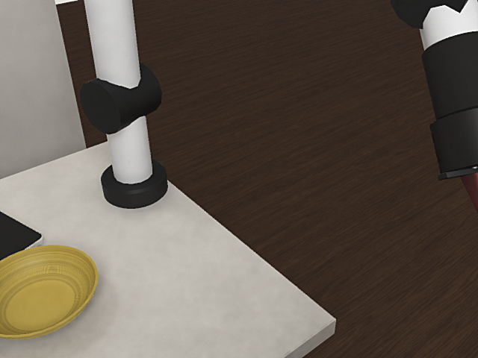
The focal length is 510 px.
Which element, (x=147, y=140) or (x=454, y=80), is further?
(x=147, y=140)

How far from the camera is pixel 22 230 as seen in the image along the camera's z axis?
732mm

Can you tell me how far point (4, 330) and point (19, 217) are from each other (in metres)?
0.230

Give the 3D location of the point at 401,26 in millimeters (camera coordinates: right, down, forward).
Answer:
(1352, -1271, 4234)

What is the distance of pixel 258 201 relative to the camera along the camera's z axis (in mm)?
2280

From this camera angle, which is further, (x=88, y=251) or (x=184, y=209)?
(x=184, y=209)

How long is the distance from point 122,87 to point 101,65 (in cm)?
4.0

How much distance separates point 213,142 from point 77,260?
2072mm

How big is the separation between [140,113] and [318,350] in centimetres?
117.9

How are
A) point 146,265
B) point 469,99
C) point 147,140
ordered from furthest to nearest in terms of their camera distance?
1. point 147,140
2. point 146,265
3. point 469,99

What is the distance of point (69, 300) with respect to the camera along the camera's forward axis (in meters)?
0.628

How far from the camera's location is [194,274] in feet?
2.190

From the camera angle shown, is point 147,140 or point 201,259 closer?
point 201,259

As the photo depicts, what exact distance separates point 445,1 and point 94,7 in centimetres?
40.4

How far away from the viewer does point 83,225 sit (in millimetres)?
752

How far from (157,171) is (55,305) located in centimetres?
26.7

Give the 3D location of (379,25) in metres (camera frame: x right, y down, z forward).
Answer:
(1.178, -1.284, 4.257)

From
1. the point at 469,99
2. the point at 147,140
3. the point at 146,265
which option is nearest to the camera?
the point at 469,99

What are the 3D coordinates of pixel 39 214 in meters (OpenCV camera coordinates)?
(-0.304, 0.054, 0.775)

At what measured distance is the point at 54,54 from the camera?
3.394 ft

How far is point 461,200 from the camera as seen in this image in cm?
226.6

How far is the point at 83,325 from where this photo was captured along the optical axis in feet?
1.969

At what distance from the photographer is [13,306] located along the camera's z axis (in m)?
0.621
